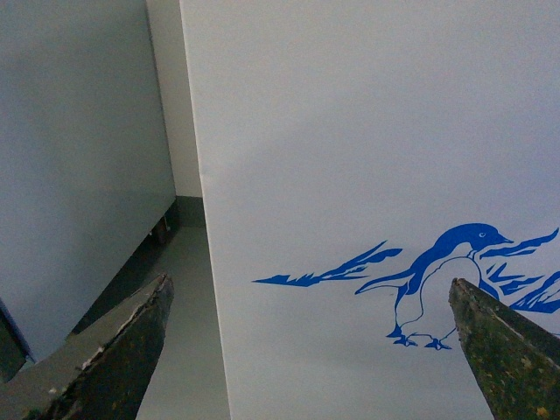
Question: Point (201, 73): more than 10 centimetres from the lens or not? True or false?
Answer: True

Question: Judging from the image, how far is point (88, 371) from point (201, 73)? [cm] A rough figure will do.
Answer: 19 centimetres

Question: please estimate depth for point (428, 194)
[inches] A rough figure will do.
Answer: 9 inches

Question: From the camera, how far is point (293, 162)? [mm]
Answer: 234 millimetres

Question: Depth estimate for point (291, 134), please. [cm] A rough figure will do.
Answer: 22 centimetres

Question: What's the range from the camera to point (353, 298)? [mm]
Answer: 288 millimetres

